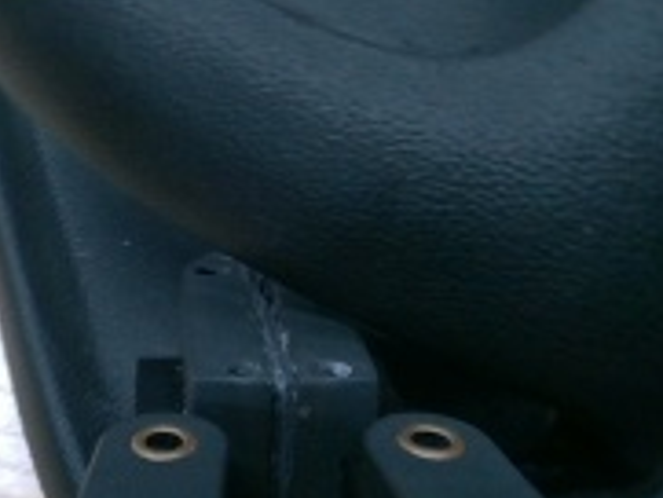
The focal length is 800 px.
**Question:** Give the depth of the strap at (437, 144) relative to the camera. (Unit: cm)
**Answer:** The camera is 8.1 centimetres from the strap at (437, 144).

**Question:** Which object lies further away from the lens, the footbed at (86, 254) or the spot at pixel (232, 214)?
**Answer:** Looks like the footbed at (86, 254).

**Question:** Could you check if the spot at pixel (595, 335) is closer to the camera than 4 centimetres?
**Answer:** no

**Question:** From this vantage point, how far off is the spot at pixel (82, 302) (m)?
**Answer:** It's 0.117 metres away.

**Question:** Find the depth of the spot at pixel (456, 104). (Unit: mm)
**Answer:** 81 millimetres or so.

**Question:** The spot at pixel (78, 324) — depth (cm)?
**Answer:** 11.5 centimetres from the camera.

